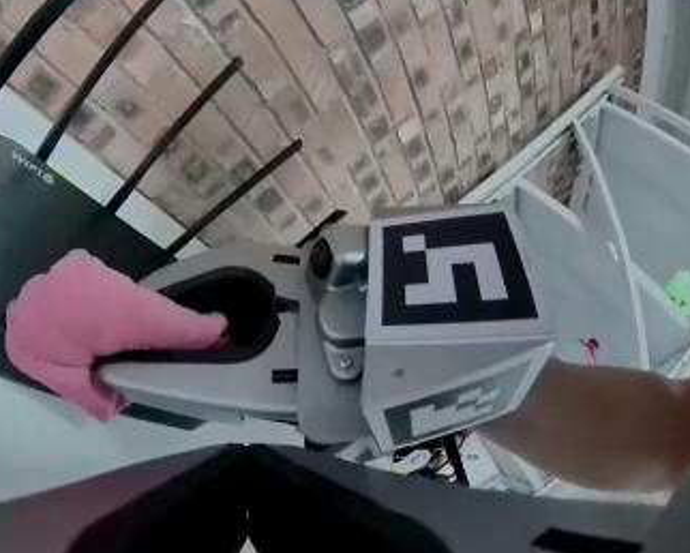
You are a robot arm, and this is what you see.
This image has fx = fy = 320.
Work out whether the point at (215,181) or the point at (530,241) is the more distant one.
Answer: point at (530,241)
What's the depth of the point at (80,264) in this frame, in cm?
Answer: 10.7
How far apart, point to point, are the point at (215,181) and the point at (76,16), in cm?
Answer: 32.1
Find the depth of the point at (76,16). Answer in cm.
Answer: 24.0
